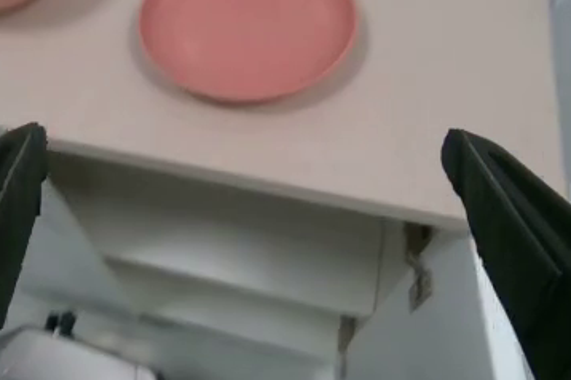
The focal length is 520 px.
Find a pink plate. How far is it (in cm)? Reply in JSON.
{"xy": [249, 11], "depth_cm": 45.9}
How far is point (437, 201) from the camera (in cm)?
35.8
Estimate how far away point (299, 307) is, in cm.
95.1
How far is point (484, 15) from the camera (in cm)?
45.3
